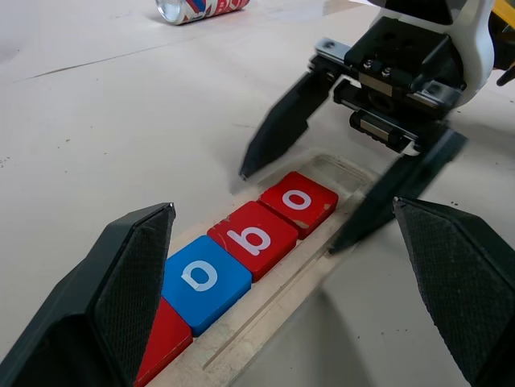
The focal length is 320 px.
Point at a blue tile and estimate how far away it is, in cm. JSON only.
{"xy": [204, 280], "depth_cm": 12.3}
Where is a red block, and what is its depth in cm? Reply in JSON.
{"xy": [253, 234], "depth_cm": 14.2}
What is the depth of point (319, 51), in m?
0.16
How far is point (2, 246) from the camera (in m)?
0.14
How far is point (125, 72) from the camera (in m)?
0.28
